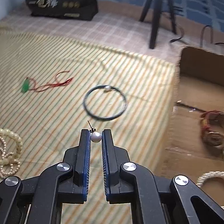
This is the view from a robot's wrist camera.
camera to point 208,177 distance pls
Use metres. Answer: 0.195 metres
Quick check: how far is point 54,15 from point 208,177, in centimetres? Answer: 54.7 centimetres
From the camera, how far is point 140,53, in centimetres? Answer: 34.6 centimetres
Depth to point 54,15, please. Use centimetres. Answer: 42.8 centimetres
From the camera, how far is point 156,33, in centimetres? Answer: 35.0 centimetres
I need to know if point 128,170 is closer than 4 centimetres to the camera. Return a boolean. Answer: false
